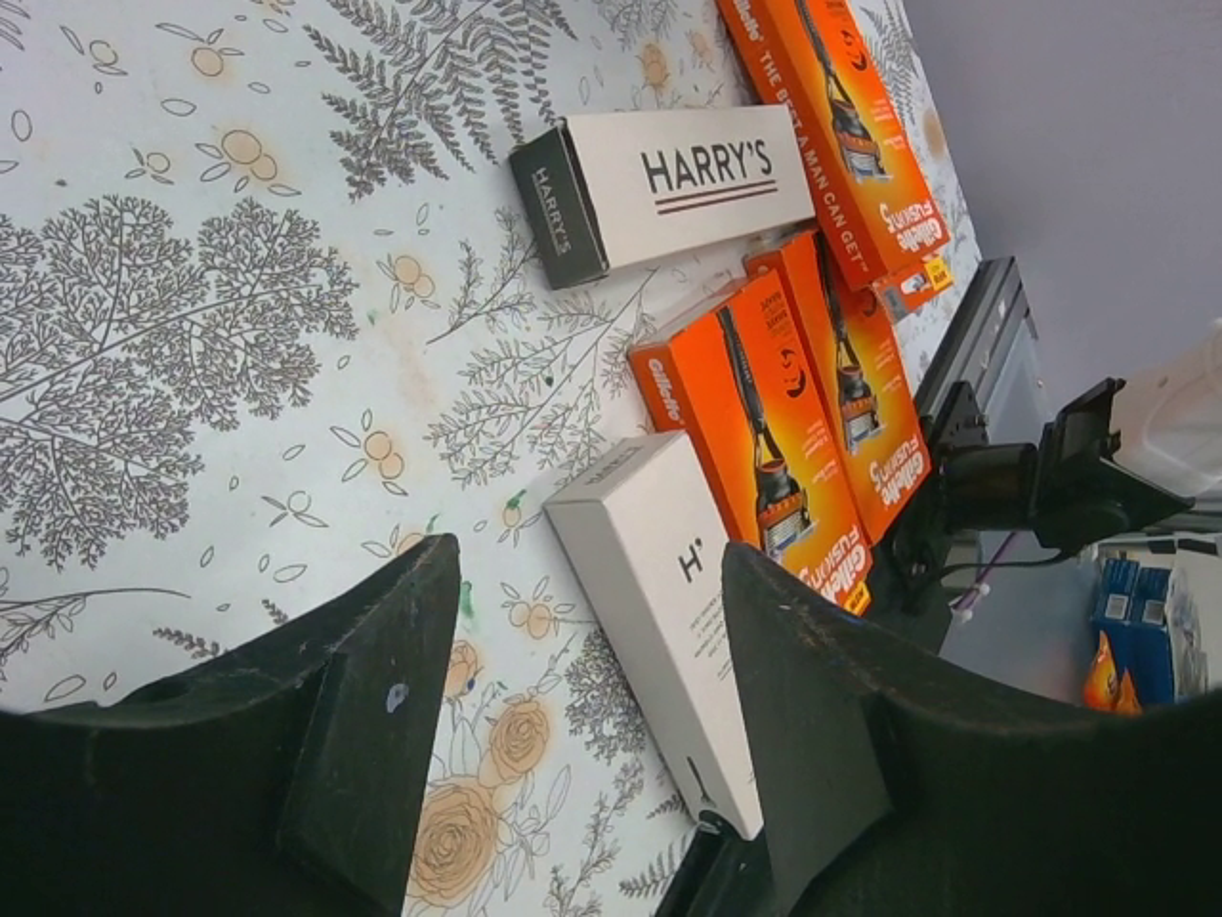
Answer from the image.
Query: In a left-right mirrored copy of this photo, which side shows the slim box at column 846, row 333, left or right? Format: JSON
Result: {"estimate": "left"}
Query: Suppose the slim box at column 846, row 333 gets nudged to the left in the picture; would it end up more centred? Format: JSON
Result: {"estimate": "yes"}
